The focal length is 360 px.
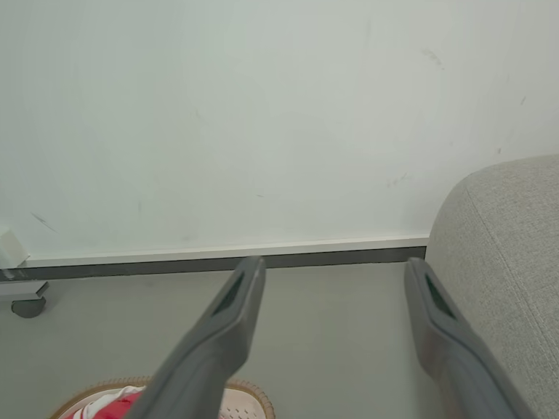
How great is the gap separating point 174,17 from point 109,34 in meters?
0.127

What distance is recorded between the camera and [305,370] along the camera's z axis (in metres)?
0.609

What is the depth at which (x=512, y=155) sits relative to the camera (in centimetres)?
61.9

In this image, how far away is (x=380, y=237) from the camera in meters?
0.771

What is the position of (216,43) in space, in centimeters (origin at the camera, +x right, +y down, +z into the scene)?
(-10.3, -27.9, 64.9)

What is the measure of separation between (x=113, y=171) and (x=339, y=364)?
0.618 m

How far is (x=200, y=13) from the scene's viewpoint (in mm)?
632

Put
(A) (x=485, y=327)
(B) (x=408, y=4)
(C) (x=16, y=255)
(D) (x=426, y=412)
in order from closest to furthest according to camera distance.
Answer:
(A) (x=485, y=327) → (D) (x=426, y=412) → (B) (x=408, y=4) → (C) (x=16, y=255)

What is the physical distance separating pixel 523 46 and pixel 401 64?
7.81 inches

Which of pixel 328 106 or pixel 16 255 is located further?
pixel 16 255

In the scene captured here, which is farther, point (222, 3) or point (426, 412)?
point (222, 3)

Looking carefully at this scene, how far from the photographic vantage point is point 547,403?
18.7 centimetres

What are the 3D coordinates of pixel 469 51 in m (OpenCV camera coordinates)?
(0.308, -0.262, 0.561)

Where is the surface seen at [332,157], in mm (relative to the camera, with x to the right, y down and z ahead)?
(103, -103, 703)

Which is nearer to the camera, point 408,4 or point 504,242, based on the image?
point 504,242

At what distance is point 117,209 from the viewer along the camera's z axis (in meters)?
0.876

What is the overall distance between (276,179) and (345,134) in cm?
17.2

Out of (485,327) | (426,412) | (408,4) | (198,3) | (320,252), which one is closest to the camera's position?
(485,327)

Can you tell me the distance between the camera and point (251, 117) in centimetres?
70.1

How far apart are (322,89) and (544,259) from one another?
48.4 cm

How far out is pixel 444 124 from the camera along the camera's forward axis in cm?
62.5

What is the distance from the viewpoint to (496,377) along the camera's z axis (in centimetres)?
5.9

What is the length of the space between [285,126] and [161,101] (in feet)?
0.772
